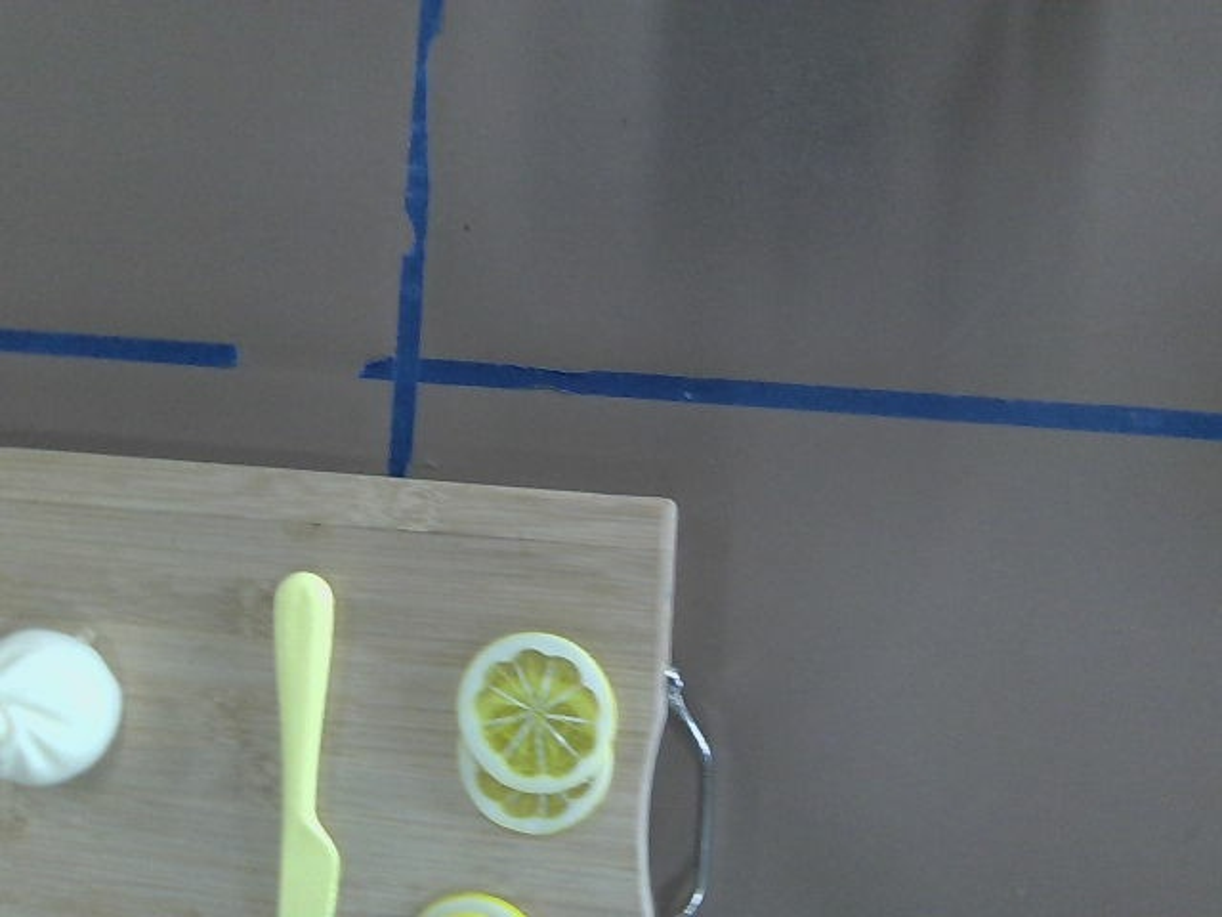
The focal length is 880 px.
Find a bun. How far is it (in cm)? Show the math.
Pixel: (54, 707)
Opposite edges: (62, 633), (62, 782)
Size in the image = 782 - 633 = 149 px
Physical size ≈ 5.7 cm
Depth = focal length · physical size / size in the image = 880 · 5.7 / 149 = 33.7 cm
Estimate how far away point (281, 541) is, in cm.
34.4
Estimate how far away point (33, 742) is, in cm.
32.5
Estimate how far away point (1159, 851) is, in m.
0.33
